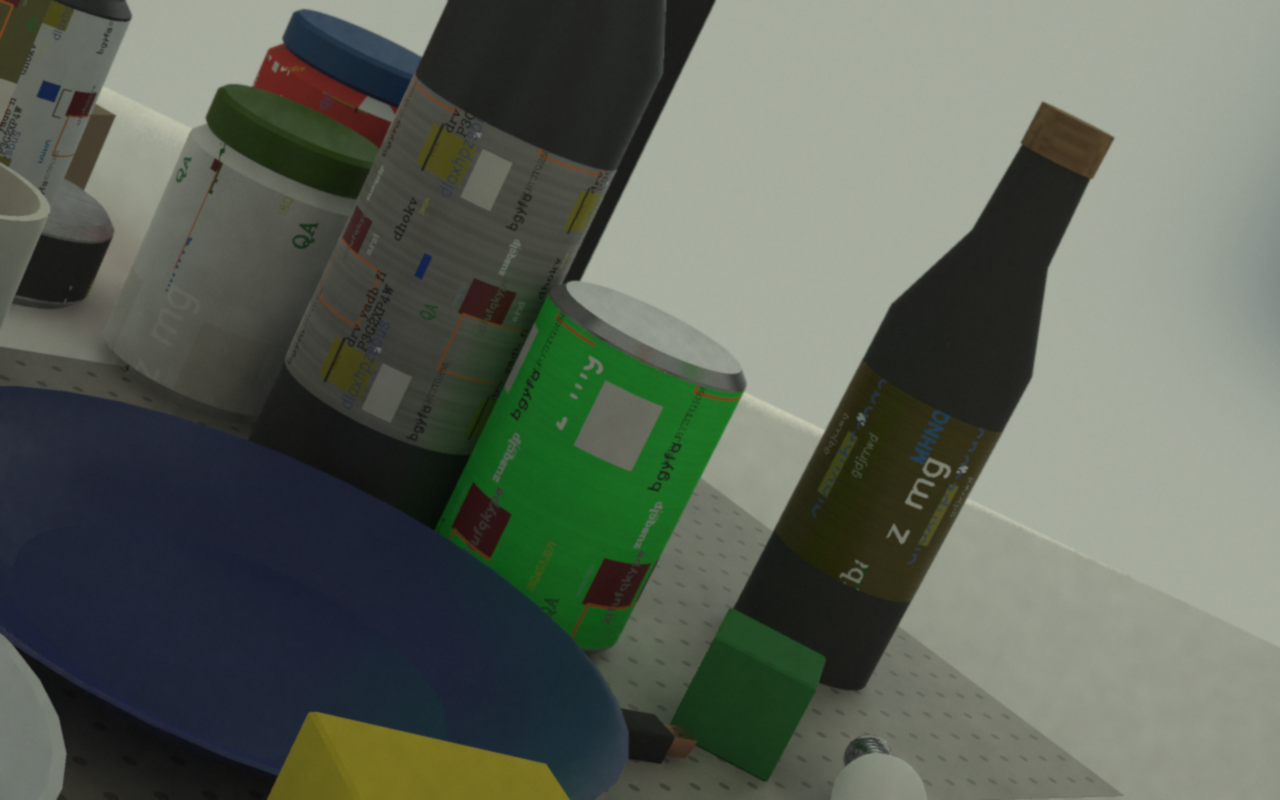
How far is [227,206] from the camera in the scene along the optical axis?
0.809 meters

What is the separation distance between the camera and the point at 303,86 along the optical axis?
91.2 cm

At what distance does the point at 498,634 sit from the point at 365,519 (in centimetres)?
6.5

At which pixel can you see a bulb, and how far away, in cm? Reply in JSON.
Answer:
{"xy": [876, 773], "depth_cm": 72.8}

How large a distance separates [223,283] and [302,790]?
340mm

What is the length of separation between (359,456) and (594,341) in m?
0.093

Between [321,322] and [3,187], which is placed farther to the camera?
[321,322]

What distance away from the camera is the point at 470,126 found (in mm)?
748

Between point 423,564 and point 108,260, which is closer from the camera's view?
point 423,564

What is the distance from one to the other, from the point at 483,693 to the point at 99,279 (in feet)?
1.071

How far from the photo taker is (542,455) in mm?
754

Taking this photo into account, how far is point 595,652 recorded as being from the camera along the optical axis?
0.787m

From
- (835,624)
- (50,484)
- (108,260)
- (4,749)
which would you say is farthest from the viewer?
(108,260)

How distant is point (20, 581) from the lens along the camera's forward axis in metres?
0.624

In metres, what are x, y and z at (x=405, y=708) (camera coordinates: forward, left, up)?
(0.664, 0.068, -0.089)

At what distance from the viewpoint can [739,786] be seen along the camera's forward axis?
73.9 centimetres

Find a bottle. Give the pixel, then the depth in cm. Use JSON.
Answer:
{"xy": [922, 416], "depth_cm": 84.7}

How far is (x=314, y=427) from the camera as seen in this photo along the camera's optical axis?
2.544 feet

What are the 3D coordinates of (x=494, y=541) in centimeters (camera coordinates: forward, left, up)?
(76.2, 4.8, -4.7)
